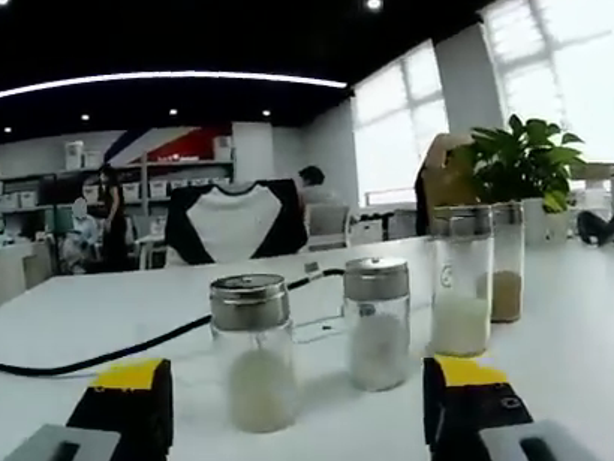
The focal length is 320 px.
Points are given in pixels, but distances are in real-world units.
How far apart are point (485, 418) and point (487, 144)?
2.784 ft

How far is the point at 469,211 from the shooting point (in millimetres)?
213

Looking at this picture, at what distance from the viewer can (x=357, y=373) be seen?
0.197 metres

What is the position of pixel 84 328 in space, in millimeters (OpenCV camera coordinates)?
(-276, 124, 307)

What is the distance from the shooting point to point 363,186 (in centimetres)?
424.3

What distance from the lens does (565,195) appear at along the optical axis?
638mm

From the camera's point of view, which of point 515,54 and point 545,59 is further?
point 515,54

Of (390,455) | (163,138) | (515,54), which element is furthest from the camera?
(163,138)

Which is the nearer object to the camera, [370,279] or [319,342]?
[370,279]

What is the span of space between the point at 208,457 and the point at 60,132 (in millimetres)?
5492

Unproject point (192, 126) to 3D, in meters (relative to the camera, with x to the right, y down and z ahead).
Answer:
(-1.923, -1.746, 4.846)

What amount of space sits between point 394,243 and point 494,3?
2625mm

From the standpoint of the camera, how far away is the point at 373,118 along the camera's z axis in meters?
3.874

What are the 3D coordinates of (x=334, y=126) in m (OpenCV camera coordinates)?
(0.434, -1.608, 4.682)

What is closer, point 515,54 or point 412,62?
point 515,54

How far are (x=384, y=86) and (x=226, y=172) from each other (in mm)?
2742

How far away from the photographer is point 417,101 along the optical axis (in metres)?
3.121

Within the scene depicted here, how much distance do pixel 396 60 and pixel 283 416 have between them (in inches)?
156.10

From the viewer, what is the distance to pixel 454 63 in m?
2.481

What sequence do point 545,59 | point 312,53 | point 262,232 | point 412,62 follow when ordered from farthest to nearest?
1. point 312,53
2. point 412,62
3. point 545,59
4. point 262,232

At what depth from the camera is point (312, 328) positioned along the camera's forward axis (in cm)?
32.5

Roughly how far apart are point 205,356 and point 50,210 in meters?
3.477

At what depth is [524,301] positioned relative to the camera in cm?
31.7
